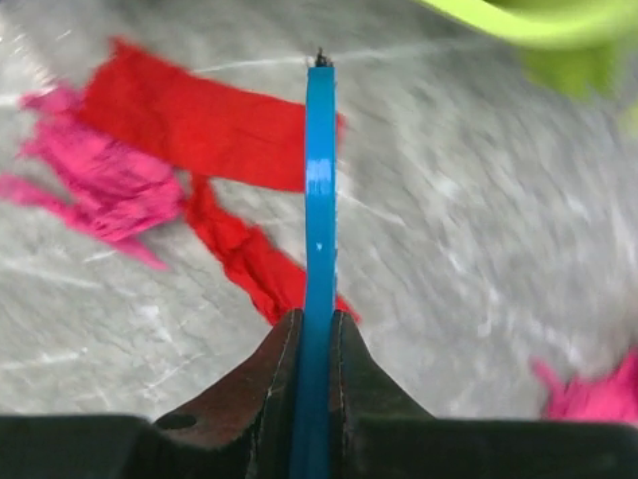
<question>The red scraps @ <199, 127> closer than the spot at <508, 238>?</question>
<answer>yes</answer>
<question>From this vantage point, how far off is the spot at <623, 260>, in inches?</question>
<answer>11.8 inches</answer>
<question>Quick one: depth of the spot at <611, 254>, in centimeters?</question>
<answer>29.9 centimeters</answer>
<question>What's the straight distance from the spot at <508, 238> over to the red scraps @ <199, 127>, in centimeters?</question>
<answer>17.1 centimeters</answer>
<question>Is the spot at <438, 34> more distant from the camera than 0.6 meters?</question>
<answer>no</answer>
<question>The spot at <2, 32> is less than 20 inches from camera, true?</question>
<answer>yes</answer>
